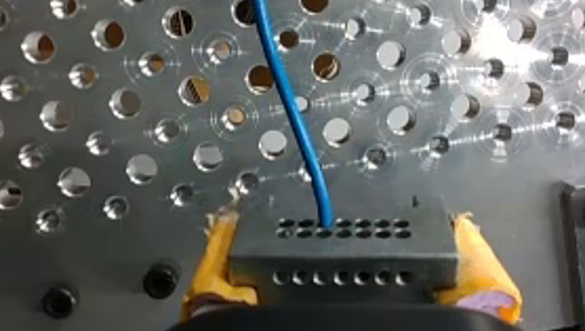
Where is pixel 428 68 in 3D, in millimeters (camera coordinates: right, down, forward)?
(41, -29, 190)

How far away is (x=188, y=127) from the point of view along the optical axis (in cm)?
19.2

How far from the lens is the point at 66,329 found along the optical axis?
0.668ft

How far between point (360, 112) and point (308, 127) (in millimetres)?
17

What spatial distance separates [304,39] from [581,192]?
3.89 inches

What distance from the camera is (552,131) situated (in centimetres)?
19.4

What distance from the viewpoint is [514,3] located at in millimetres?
186

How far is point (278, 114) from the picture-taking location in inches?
7.54

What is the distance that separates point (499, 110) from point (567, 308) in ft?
0.232

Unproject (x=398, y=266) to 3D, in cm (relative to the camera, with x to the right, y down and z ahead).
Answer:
(1.8, 1.7, 10.7)

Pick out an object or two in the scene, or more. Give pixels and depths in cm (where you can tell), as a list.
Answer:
- blue cable [274,66]
- dark grey connector [344,251]
- perforated table [43,93]: 19.0 cm

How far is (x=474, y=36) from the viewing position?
18.8cm

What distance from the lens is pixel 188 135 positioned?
193mm

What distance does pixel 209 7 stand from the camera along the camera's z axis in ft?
0.608
